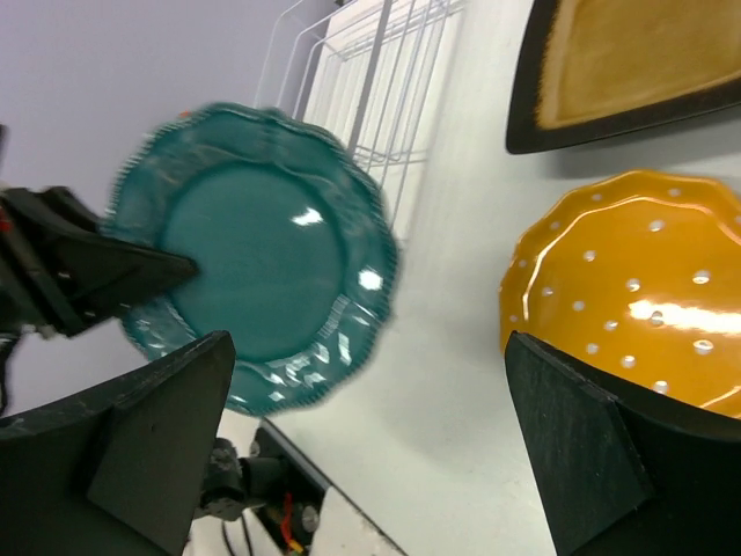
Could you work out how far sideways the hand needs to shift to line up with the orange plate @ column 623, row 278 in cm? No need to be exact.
right 19 centimetres

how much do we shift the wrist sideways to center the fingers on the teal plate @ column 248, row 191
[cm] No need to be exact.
left 8 centimetres

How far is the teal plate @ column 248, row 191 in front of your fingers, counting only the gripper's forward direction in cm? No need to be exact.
about 15 centimetres

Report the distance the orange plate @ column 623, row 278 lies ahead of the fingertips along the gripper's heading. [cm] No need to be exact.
about 13 centimetres

